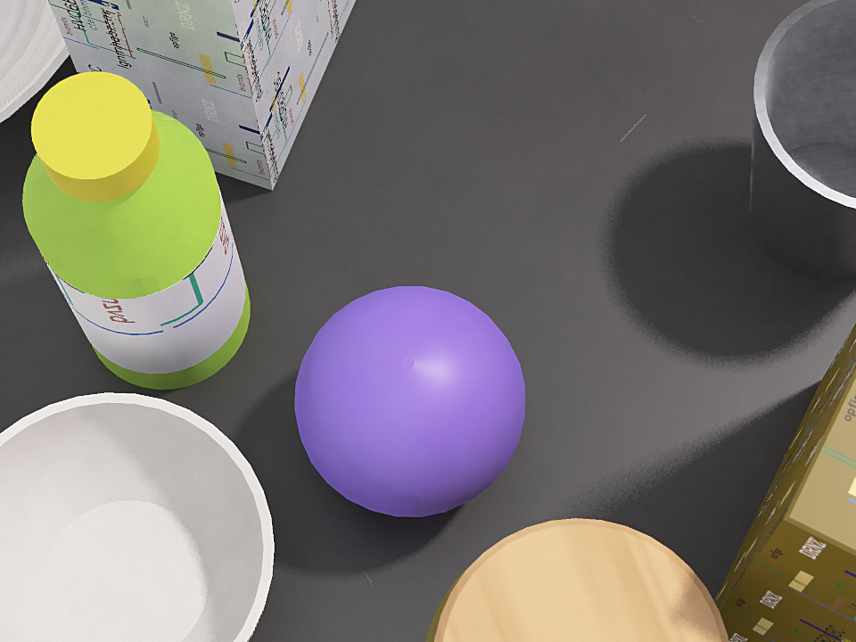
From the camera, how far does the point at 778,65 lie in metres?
0.512

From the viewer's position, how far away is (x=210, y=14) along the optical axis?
471 mm

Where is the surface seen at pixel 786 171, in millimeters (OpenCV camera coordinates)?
(100, -42, 487)

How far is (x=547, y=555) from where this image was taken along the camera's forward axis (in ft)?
1.313

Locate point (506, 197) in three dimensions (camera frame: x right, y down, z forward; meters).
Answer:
(0.025, -0.040, 0.567)

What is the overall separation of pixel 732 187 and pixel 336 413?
166mm

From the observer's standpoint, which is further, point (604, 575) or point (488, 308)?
point (488, 308)

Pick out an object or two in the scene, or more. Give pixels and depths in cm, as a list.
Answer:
- bottle [135, 233]: 45.3 cm

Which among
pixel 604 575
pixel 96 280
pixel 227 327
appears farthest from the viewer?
pixel 227 327

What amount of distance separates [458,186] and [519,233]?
2.5 cm

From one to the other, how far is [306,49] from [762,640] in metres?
0.231

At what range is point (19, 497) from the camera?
51.5 centimetres

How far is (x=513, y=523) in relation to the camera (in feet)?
1.731

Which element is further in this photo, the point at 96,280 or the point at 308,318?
the point at 308,318

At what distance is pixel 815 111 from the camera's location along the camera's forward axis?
21.73 inches

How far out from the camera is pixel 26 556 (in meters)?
0.517

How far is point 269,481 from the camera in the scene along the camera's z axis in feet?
1.750

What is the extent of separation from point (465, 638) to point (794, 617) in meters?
0.084
